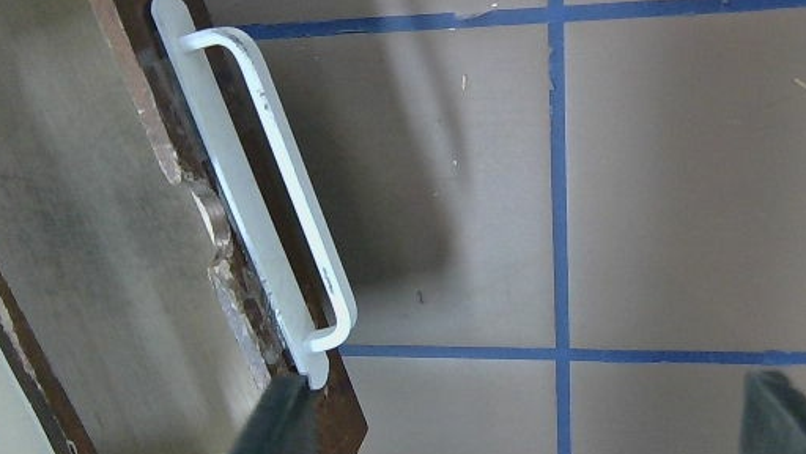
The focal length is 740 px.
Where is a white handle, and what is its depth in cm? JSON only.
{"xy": [186, 43], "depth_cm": 33.0}
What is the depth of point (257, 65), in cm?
33.2
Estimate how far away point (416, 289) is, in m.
0.525
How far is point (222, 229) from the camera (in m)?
0.341
